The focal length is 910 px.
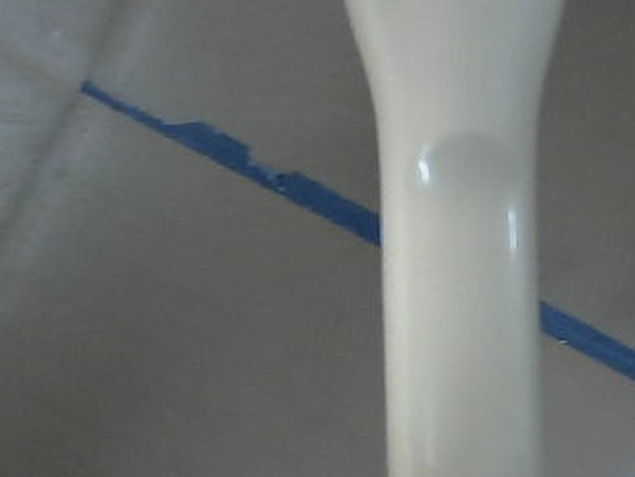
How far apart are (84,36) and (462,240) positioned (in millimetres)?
224

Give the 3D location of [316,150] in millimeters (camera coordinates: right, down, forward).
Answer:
(0, -31, 327)

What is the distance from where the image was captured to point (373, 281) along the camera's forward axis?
1.107 feet

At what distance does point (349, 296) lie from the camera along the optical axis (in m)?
0.339

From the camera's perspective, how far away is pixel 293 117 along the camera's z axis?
32.4cm

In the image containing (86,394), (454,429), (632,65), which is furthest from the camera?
(86,394)

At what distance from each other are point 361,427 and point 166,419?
0.242 feet

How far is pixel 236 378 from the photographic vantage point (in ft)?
1.139

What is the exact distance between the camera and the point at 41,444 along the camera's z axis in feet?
1.160

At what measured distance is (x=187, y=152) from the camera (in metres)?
0.328

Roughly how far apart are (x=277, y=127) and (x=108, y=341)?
0.333 ft

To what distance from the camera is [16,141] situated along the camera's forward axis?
329 mm

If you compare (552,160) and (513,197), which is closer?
(513,197)

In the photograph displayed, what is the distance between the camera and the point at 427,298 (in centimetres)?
13.4

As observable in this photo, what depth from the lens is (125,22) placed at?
31.9cm

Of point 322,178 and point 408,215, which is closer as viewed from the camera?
point 408,215

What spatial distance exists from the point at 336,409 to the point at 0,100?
0.164m

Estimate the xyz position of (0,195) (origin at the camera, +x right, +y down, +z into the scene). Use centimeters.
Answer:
(-11.1, -1.5, 33.4)

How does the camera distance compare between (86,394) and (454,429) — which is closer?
(454,429)

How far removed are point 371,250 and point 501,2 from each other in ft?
0.678

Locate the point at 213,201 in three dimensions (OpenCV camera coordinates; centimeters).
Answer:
(-3.7, -1.3, 33.2)

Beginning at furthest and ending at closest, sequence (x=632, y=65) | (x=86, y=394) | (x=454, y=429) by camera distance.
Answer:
(x=86, y=394) > (x=632, y=65) > (x=454, y=429)

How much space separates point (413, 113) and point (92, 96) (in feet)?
0.698
